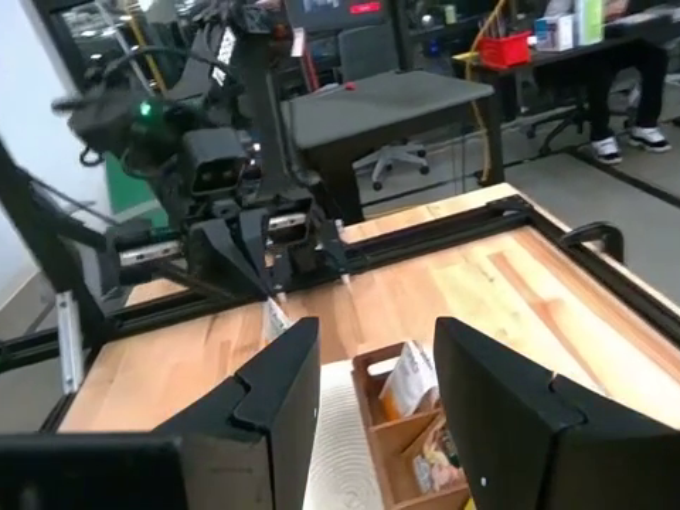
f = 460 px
**What depth would a depth sensor at the camera report for point (608, 325)?**
Approximately 51.6 centimeters.

**camera to point (499, 242) distance pls**
Approximately 72.8 centimeters.

**How far is point (376, 174) from me, looking through this camera?**
Approximately 343.2 centimeters.

